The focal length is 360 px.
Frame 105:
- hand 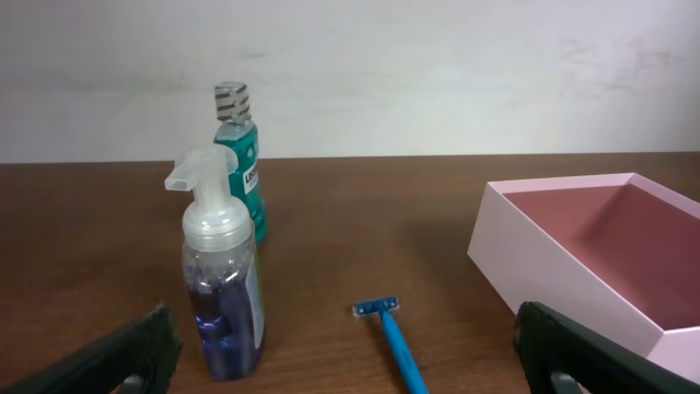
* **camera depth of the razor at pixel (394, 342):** 28.1 centimetres
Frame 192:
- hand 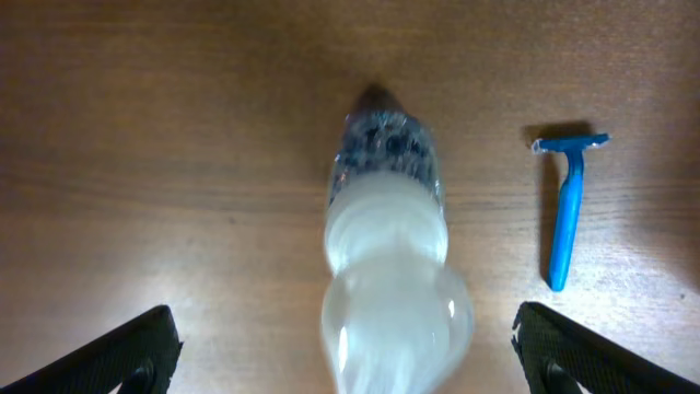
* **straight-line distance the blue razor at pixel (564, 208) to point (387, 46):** 15.2 centimetres
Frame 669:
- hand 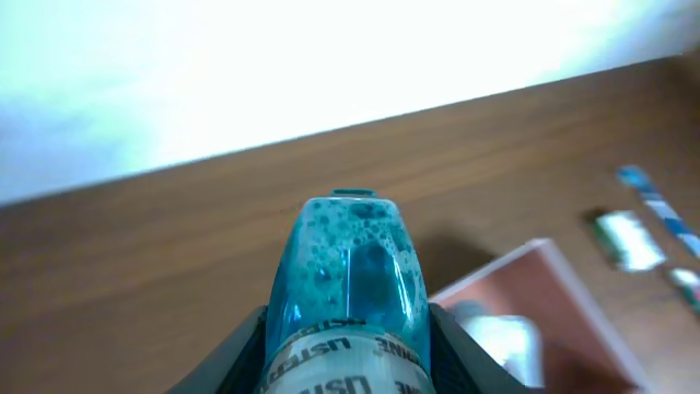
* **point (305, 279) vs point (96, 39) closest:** point (305, 279)
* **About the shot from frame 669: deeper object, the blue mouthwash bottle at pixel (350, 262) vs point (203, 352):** point (203, 352)
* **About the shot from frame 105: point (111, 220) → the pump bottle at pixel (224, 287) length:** 30.1 centimetres
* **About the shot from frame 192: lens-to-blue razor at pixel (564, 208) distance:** 22.7 centimetres
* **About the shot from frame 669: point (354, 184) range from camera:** 53.2 centimetres
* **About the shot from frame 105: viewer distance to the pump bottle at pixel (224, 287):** 21.9 centimetres
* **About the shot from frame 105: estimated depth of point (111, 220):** 42.9 centimetres
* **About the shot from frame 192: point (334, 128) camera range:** 23.0 centimetres
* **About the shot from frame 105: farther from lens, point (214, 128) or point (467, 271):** point (214, 128)
